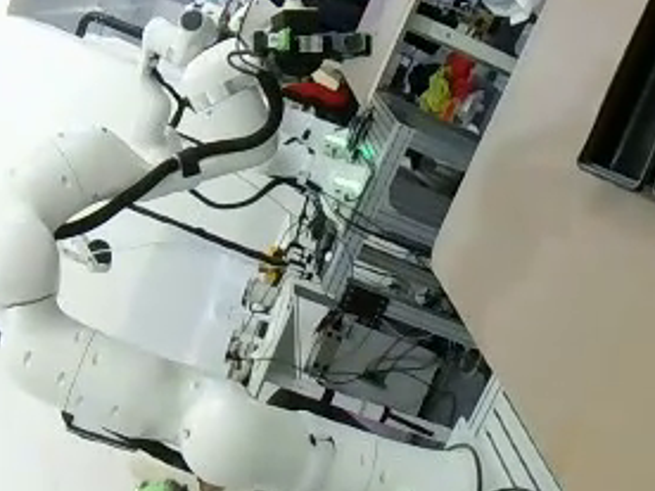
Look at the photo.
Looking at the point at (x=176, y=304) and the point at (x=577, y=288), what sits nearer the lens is the point at (x=577, y=288).
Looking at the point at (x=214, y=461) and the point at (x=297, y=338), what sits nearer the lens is the point at (x=214, y=461).
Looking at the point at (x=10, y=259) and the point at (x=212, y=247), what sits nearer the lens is the point at (x=10, y=259).
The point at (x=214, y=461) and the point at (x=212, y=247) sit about 75.8 inches from each other.
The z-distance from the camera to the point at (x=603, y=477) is 22.5 inches.
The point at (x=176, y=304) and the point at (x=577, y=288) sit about 86.8 inches from each other.
